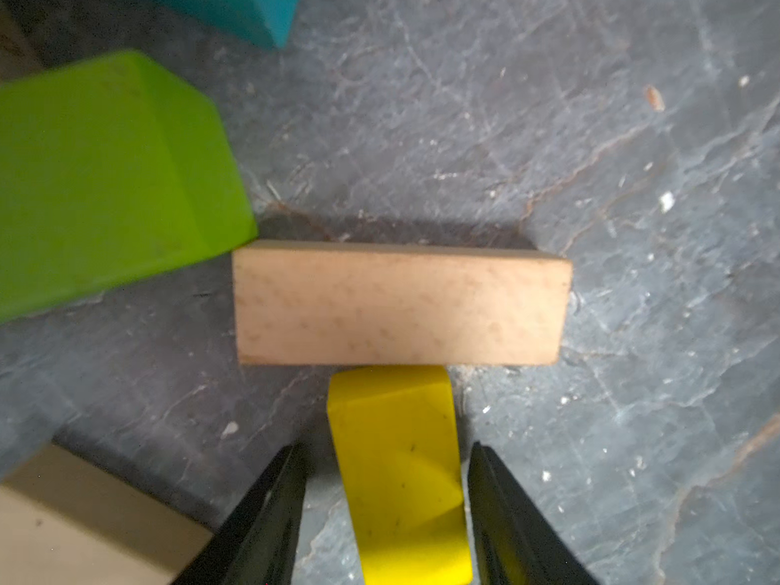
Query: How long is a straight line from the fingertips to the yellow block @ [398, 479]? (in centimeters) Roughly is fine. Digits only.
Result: 2
